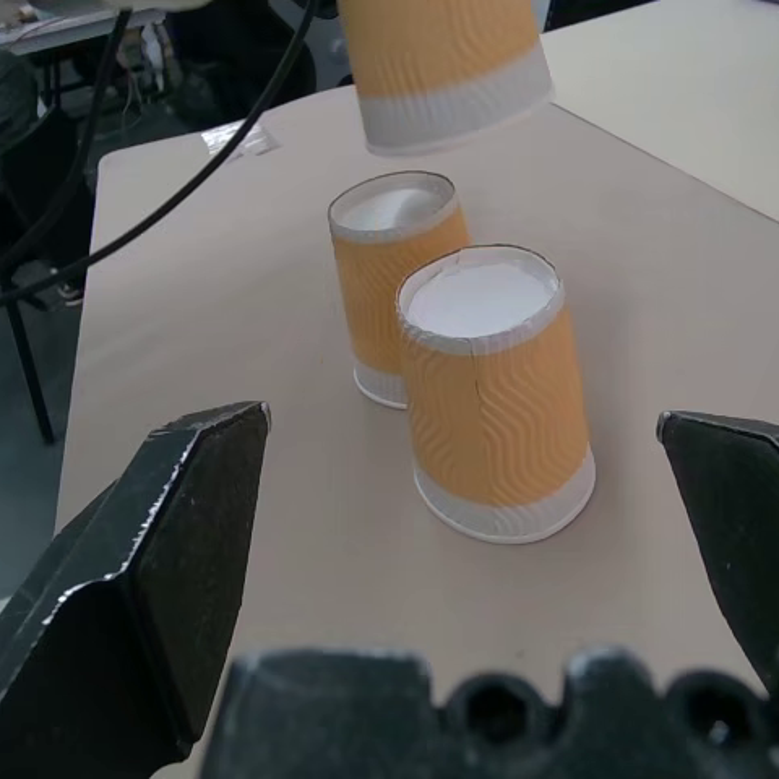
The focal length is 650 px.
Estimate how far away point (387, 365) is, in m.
0.279
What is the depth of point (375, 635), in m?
0.210
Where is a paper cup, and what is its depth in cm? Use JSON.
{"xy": [489, 361], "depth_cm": 18.6}
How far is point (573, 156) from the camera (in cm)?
47.2
